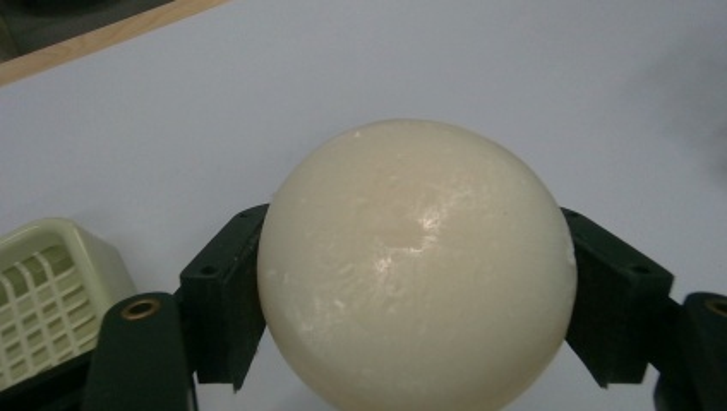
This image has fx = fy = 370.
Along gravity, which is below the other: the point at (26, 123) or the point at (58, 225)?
It's the point at (26, 123).
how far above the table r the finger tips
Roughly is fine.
The tips are 9 centimeters up.
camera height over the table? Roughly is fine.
The camera is at 19 centimeters.
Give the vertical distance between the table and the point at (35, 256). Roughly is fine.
It's 2 centimeters up.
